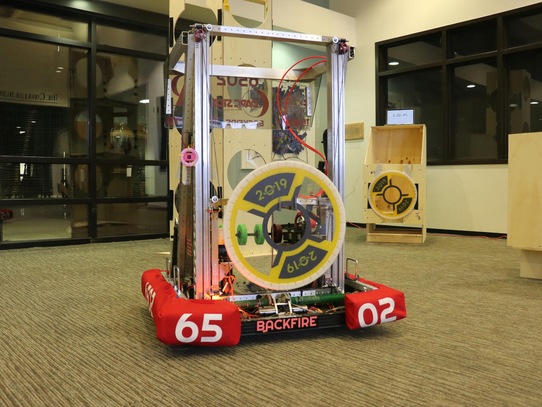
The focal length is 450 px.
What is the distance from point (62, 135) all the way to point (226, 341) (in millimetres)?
3898

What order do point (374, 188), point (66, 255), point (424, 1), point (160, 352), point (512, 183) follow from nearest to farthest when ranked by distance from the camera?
1. point (160, 352)
2. point (512, 183)
3. point (66, 255)
4. point (374, 188)
5. point (424, 1)

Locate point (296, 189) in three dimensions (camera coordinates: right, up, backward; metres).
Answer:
(0.10, 0.06, -1.80)

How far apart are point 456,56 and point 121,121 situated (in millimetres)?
4040

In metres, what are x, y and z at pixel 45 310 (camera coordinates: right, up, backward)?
(-1.10, -0.52, -2.19)

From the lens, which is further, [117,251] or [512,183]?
[117,251]

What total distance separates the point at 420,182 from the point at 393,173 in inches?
11.2

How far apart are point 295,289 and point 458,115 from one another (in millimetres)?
4472

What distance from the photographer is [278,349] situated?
171cm

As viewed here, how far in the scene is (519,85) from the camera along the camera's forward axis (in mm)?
5087

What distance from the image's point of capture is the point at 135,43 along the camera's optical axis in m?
5.20

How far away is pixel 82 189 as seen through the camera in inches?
190

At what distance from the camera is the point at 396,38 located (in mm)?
5900

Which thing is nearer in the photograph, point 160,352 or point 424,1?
point 160,352

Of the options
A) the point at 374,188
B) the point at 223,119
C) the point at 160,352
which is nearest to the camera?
the point at 160,352

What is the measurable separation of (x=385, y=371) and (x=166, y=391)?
0.70 m

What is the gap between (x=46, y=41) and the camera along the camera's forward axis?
180 inches

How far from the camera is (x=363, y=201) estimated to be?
4.99 metres

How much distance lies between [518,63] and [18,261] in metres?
5.38

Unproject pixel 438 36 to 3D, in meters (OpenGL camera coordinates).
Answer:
(2.06, 2.05, -5.66)

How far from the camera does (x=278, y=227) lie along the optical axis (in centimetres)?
188

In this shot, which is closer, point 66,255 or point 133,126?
point 66,255

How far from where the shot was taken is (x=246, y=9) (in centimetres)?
384
